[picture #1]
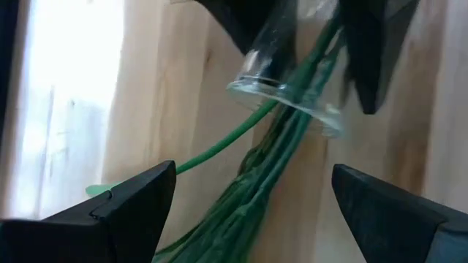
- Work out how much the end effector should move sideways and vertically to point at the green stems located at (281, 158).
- 0.9 cm right and 1.2 cm up
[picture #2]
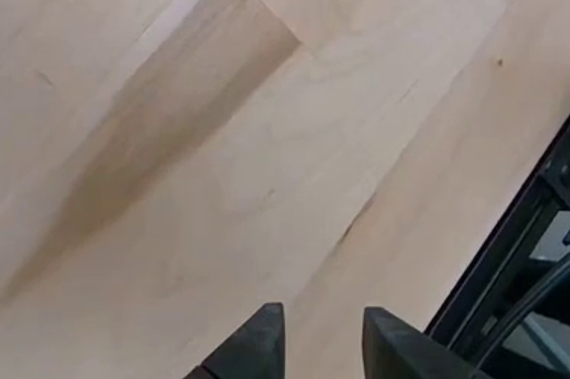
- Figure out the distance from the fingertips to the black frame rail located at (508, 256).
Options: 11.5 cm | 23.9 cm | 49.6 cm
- 11.5 cm
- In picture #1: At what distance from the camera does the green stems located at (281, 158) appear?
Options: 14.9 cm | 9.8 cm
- 9.8 cm
